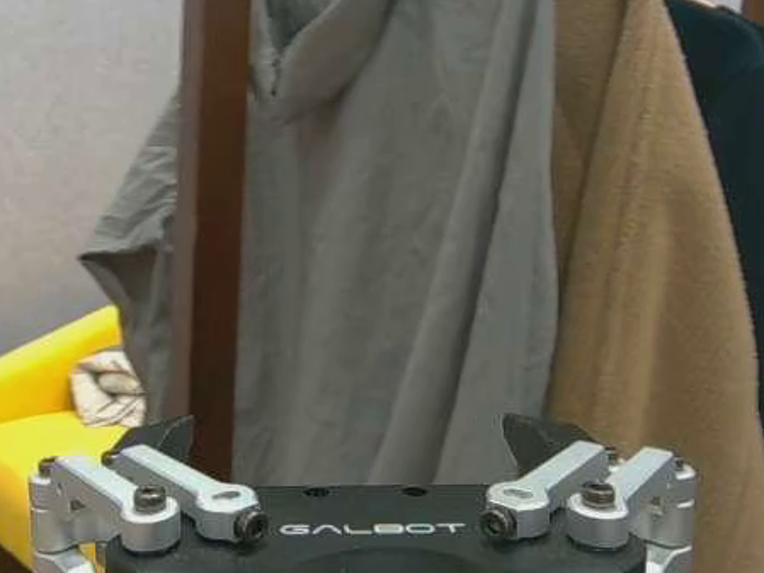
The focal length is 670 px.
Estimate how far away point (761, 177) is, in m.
0.41
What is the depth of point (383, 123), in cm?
40.5
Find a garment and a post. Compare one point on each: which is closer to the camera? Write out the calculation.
Garment: pixel (402, 283), depth ~ 39.6 cm
Post: pixel (213, 289), depth ~ 45.5 cm
Comparison: 39.6 < 45.5
Answer: garment
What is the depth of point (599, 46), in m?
0.37
